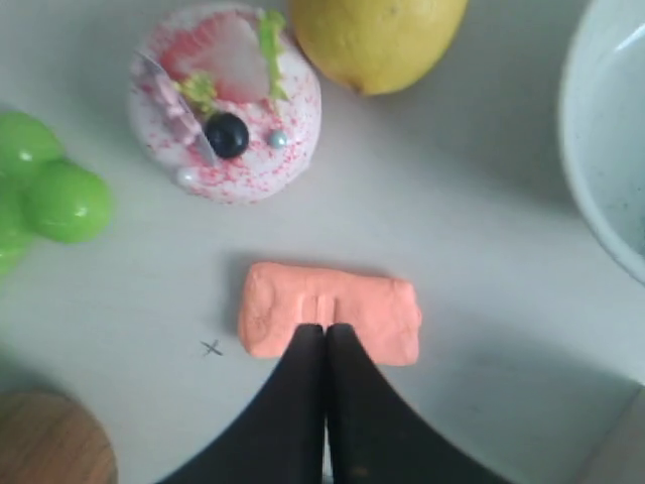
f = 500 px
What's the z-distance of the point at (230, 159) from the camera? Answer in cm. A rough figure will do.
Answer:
About 17 cm from the camera.
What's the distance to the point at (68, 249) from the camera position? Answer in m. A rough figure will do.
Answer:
Around 0.22 m.
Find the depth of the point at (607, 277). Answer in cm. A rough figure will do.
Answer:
It's 21 cm away.
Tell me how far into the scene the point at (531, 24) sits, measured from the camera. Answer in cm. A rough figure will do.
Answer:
Roughly 20 cm.
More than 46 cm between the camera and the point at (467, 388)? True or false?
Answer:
false
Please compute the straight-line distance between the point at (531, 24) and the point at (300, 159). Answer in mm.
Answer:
They're about 111 mm apart.
